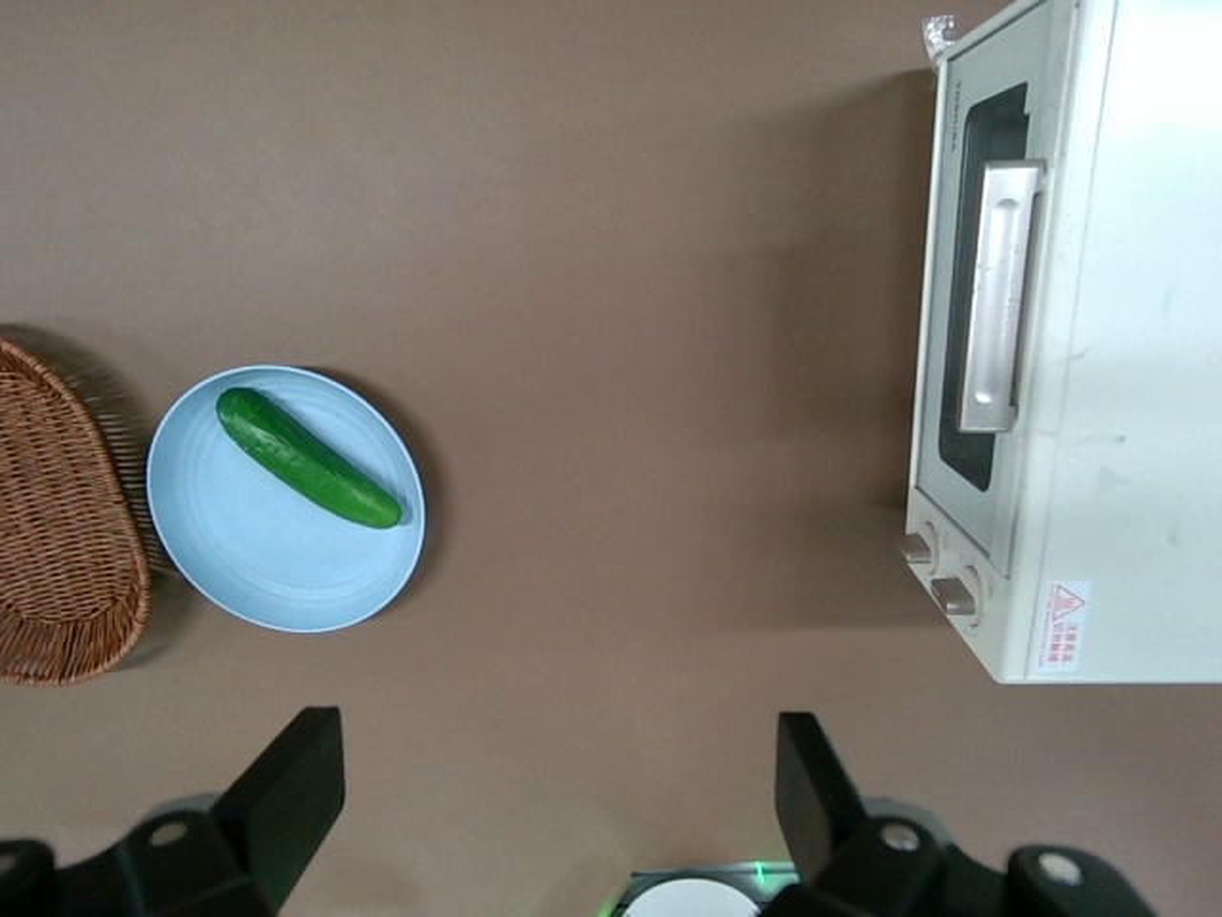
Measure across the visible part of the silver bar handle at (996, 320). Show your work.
True size ≈ 13.1 cm
Endpoints: (984, 431), (1015, 161)
Size in pixels = √((1015 − 984)² + (431 − 161)²) = 272 px
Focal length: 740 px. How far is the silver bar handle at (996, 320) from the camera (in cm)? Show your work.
Distance from the camera = focal length × true size / size in pixels = 740 × 13.1 / 272 = 35.6 cm
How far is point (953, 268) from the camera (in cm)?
47.1
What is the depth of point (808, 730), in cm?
12.7
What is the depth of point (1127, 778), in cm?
65.3
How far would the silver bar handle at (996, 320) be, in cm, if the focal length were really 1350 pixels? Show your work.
Distance from the camera = focal length × true size / size in pixels = 1350 × 13.1 / 272 = 65.0 cm
